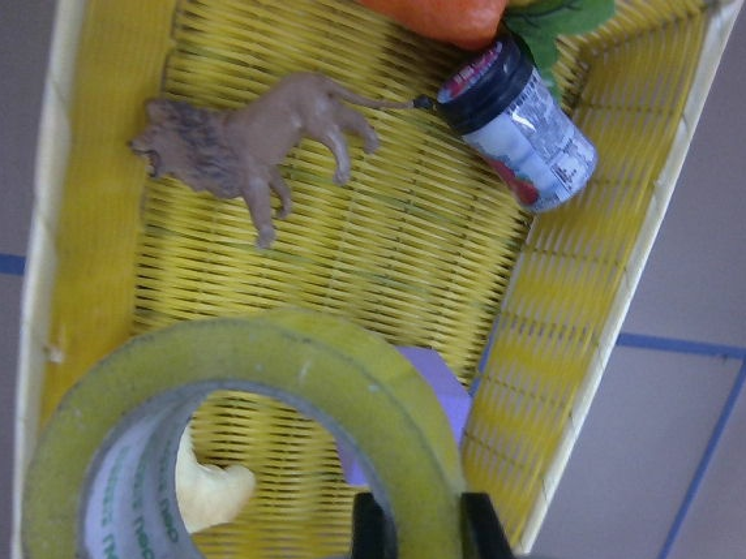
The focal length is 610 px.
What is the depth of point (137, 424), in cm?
15.7
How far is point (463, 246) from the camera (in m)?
0.364
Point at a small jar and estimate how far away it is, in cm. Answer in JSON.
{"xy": [497, 103], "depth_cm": 29.1}
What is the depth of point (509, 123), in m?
0.296
